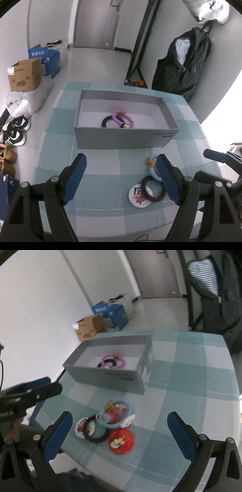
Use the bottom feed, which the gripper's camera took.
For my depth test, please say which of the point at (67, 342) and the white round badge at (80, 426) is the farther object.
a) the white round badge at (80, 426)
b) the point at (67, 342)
b) the point at (67, 342)
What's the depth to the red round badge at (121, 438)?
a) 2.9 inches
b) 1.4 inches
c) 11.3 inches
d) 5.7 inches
d) 5.7 inches
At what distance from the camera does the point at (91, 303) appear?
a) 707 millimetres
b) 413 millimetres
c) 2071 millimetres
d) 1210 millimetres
d) 1210 millimetres
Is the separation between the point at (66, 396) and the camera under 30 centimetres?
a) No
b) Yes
b) Yes
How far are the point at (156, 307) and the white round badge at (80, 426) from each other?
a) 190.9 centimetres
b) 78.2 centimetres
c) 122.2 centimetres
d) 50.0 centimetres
a) 190.9 centimetres
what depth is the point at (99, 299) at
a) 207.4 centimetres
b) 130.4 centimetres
b) 130.4 centimetres
